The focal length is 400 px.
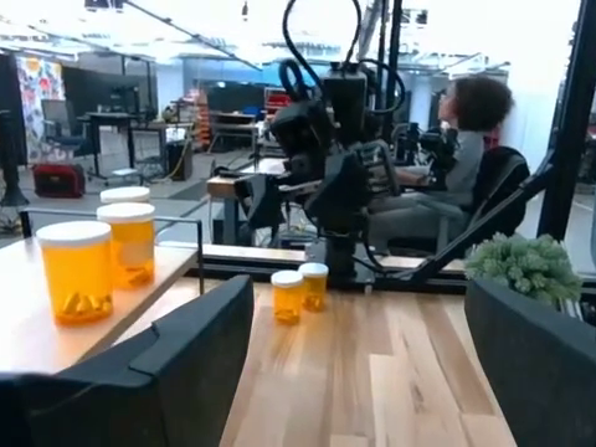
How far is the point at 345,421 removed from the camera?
395 millimetres

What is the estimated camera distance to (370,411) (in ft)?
1.338

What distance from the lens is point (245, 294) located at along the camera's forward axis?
97mm

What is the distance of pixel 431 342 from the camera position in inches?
20.93

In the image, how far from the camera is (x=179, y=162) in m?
4.781

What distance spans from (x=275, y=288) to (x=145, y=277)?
24.8 centimetres

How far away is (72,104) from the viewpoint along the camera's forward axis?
15.323ft

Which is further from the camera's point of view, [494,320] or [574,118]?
[574,118]

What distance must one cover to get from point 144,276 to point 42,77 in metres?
5.053

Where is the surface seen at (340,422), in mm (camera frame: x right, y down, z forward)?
(43, 198, 393)

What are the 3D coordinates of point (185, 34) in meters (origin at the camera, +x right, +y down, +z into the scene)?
(-1.224, -2.079, 4.521)

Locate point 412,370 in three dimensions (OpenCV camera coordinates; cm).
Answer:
(13.8, 17.7, 47.1)

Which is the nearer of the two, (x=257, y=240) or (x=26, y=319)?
(x=26, y=319)

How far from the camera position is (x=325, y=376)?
461 mm

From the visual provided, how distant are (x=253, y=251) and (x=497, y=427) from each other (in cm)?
55.5

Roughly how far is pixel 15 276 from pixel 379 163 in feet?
1.187

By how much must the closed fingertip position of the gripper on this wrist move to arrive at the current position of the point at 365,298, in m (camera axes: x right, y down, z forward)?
(0.093, 0.104, 0.549)

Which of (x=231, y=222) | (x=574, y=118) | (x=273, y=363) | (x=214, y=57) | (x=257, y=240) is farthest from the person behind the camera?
(x=214, y=57)

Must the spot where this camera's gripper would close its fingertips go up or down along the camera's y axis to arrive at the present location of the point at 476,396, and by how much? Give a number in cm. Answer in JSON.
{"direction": "down", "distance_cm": 17.2}

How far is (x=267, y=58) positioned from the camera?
178.52 inches

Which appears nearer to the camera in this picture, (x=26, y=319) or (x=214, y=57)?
(x=26, y=319)

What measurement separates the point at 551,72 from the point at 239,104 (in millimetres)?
3228

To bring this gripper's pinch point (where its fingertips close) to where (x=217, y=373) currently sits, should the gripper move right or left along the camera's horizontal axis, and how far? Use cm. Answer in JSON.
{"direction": "left", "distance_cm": 3.5}

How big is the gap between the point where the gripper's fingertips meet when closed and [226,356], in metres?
0.042

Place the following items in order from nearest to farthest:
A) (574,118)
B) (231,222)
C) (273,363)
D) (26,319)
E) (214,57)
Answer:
(26,319) → (273,363) → (574,118) → (231,222) → (214,57)

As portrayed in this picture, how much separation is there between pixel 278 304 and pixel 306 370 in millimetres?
127

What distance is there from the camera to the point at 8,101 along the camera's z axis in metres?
3.831
